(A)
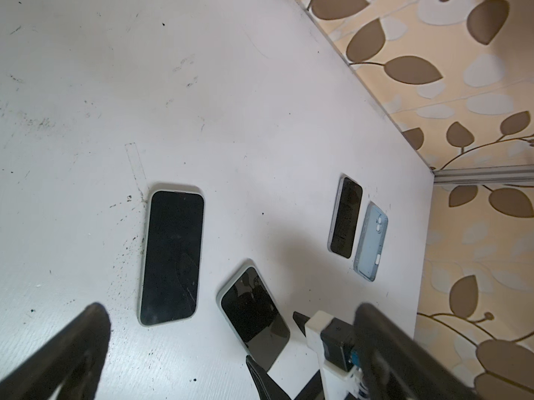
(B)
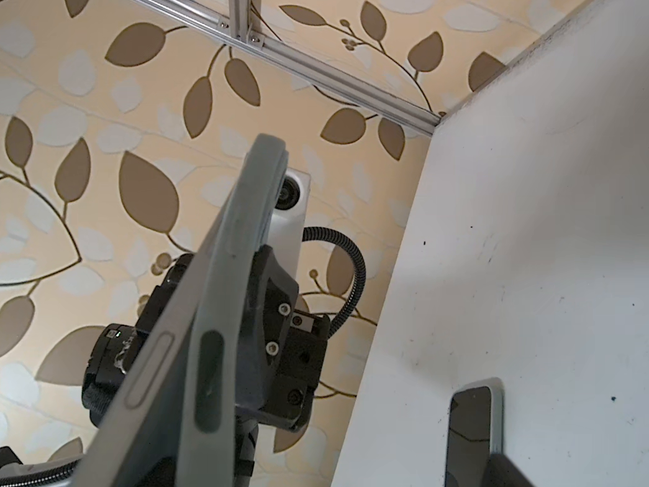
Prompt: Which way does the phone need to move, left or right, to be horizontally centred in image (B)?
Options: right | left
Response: left

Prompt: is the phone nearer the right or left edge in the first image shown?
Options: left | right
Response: left

